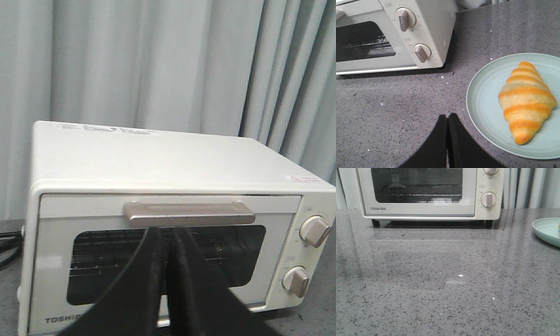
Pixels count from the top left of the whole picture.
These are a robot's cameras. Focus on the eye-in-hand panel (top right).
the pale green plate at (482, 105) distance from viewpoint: 12.5 inches
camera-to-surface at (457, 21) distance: 21.9 inches
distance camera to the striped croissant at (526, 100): 10.0 inches
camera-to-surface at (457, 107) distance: 13.1 inches
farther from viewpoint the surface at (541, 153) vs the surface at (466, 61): the surface at (466, 61)
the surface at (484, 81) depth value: 13.6 inches
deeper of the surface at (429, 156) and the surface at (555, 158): the surface at (555, 158)
